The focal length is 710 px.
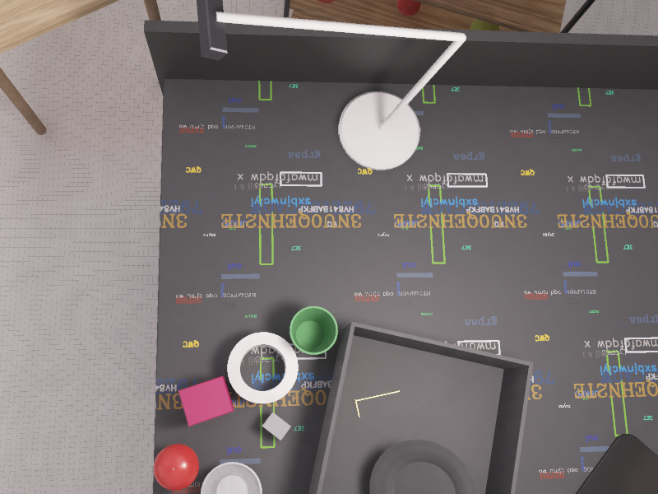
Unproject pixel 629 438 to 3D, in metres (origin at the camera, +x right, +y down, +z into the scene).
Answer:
(0.525, 0.334, 1.238)

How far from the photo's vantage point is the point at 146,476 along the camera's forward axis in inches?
69.01

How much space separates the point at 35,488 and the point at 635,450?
4.454 feet

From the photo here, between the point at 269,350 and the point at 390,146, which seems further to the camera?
the point at 390,146

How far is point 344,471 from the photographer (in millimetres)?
1183

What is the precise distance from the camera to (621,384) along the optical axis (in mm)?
1267

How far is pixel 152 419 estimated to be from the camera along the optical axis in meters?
1.783

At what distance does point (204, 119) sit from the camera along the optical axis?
50.89 inches

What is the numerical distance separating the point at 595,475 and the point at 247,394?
24.15 inches

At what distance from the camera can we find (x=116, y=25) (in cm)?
199.9

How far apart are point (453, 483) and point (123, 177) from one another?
1233mm

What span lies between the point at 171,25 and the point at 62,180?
89.4 centimetres

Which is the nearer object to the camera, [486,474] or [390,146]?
[486,474]

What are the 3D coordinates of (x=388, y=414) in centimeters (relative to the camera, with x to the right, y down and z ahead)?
(10.2, 28.6, 121.1)

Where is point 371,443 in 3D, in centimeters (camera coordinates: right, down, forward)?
(7.2, 33.2, 119.7)

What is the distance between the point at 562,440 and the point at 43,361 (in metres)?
1.255

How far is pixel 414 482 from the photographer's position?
112.2 centimetres

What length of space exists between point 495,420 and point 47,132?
1.392 metres

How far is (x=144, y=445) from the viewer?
5.799ft

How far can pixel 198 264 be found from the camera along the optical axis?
1235 mm

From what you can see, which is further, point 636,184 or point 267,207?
point 636,184
